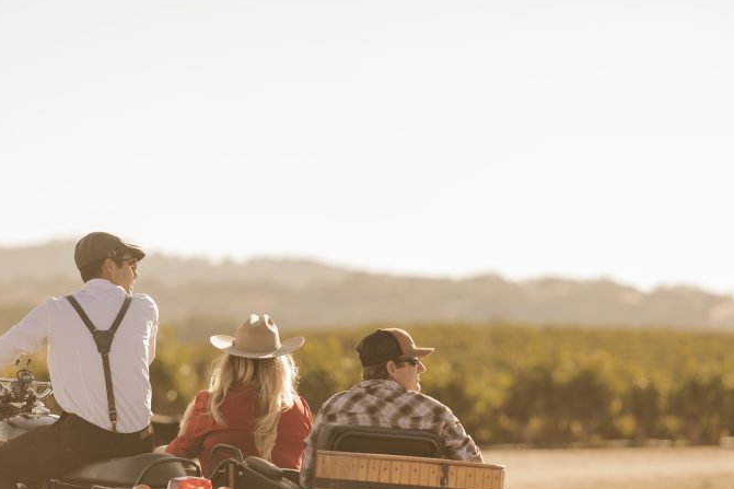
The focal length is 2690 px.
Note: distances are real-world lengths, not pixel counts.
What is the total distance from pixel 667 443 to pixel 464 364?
7652 millimetres

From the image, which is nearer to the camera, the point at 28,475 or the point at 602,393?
the point at 28,475

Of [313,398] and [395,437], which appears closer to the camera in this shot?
[395,437]

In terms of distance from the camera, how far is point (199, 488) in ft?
37.9

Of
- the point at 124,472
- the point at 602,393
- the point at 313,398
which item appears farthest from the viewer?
the point at 602,393

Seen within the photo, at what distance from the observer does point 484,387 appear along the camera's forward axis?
50.8m

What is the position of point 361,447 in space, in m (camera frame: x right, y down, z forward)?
(-0.02, 0.93, 12.24)

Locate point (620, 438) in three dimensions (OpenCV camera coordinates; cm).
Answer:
(525, 401, 5573)

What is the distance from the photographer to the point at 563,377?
169 ft

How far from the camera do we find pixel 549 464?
42220 millimetres

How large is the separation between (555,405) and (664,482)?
43.1 feet

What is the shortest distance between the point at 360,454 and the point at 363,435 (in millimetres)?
425

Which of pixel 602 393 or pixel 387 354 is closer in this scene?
pixel 387 354

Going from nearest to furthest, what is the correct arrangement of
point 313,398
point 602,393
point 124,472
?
point 124,472
point 313,398
point 602,393

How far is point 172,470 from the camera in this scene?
39.7 feet

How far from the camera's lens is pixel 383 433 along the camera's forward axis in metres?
12.2

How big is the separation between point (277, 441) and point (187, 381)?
75.5 ft

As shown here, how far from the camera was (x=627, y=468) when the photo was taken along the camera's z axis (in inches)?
1671

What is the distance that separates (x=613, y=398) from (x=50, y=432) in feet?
134

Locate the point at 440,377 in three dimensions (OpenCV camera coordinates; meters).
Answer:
(1.28, 2.34, 47.16)

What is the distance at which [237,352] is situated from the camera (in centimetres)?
1367

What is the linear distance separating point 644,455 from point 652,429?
27.4 ft

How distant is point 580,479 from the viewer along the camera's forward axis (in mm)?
37659
